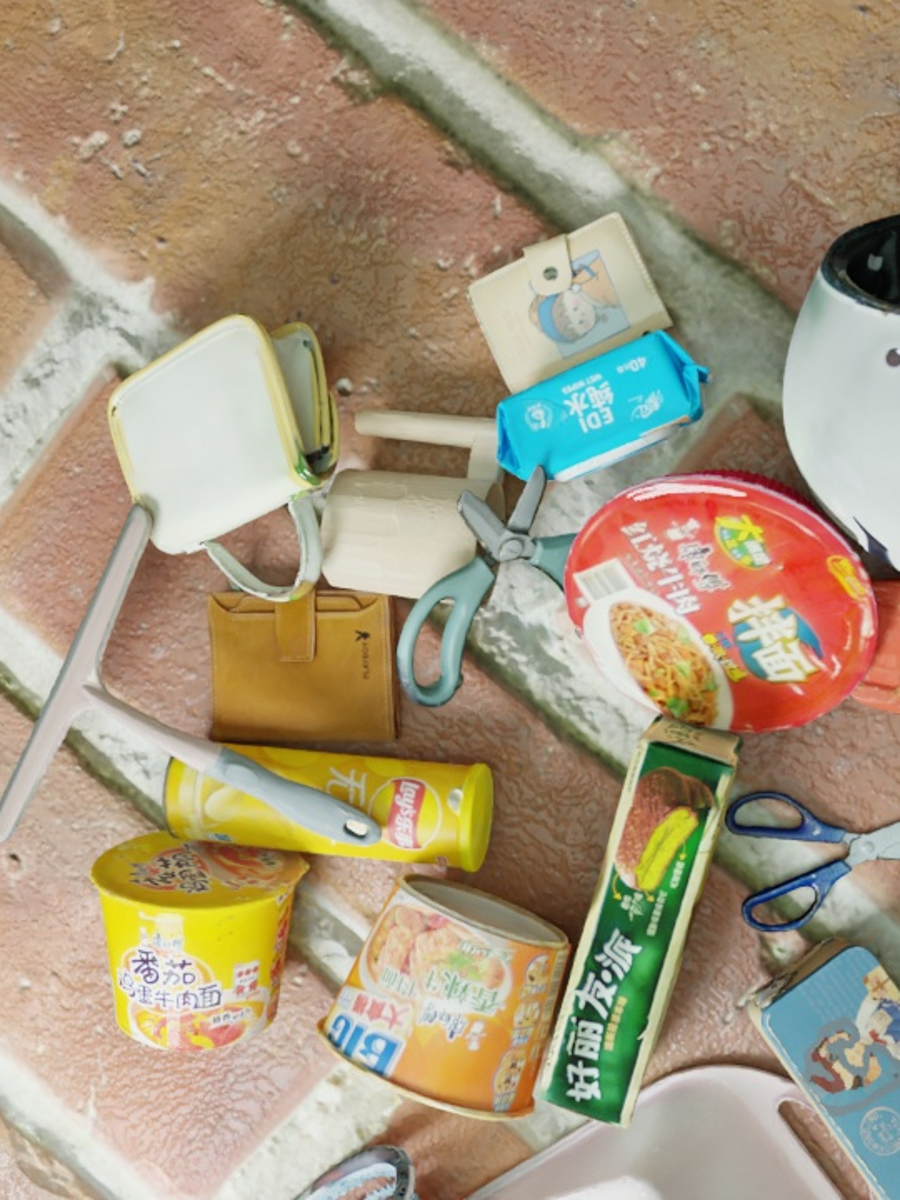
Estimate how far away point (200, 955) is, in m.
0.967
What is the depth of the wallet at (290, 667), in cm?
104.5
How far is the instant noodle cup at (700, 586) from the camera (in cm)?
94.1
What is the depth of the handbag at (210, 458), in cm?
99.4
